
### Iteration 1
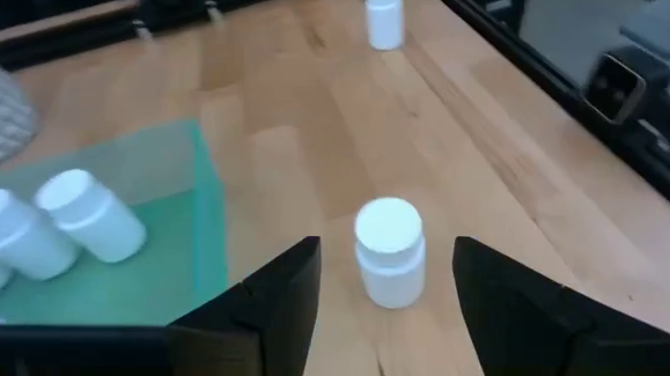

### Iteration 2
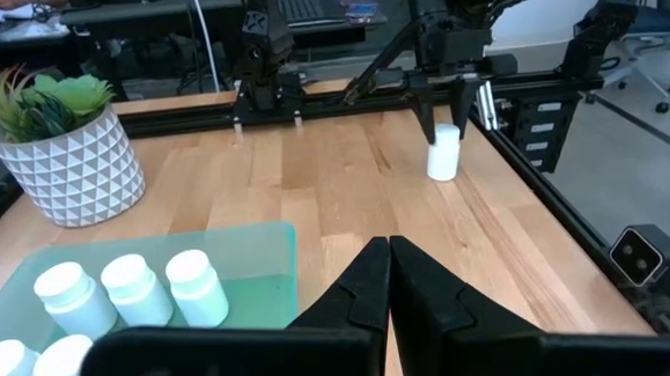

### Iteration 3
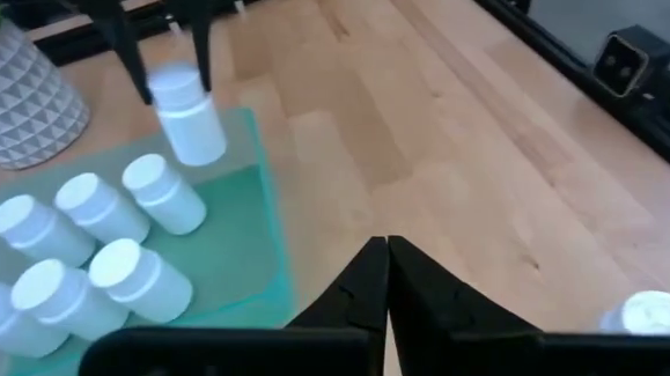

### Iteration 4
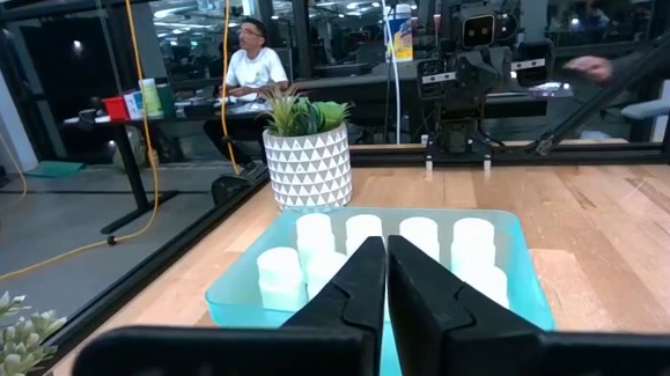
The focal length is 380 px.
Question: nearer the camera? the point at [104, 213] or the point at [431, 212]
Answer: the point at [431, 212]

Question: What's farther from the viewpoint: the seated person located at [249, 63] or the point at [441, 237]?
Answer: the seated person located at [249, 63]

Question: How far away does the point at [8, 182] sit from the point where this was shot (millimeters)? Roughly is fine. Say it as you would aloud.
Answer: three thousand seven hundred sixty-one millimetres

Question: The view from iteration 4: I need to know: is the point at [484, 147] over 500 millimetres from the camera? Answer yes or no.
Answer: yes

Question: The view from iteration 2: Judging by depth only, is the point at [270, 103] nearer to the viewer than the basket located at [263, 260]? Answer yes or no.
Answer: no

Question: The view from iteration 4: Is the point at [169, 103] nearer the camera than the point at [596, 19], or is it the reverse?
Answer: the point at [169, 103]

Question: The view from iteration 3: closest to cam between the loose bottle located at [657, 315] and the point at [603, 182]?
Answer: the loose bottle located at [657, 315]

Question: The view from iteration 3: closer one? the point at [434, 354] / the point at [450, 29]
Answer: the point at [434, 354]

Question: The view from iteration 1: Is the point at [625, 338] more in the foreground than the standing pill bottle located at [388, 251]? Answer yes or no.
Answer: yes

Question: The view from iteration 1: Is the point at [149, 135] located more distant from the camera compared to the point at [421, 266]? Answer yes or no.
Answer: yes

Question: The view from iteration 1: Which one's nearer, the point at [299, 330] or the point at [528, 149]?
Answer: the point at [299, 330]

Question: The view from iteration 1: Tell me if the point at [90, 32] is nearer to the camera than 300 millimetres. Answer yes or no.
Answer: no

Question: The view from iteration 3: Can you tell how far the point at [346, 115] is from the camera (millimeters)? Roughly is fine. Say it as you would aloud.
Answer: three hundred ninety-nine millimetres

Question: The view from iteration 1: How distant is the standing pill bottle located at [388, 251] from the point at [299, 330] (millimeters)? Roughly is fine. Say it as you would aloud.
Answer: one hundred sixteen millimetres

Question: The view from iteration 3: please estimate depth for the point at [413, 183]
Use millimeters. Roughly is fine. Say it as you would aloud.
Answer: three hundred thirty millimetres

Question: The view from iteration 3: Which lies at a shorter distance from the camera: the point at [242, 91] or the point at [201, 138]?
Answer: the point at [201, 138]

